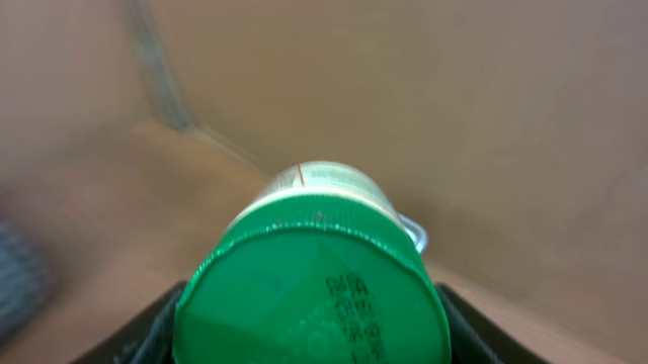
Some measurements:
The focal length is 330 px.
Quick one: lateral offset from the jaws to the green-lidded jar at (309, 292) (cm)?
Roughly 0.2 centimeters left for the green-lidded jar at (309, 292).
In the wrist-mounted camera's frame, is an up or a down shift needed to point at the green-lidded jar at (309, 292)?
It has to go up to point at the green-lidded jar at (309, 292).
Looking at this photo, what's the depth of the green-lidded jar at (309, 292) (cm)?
Approximately 6.9 centimeters.
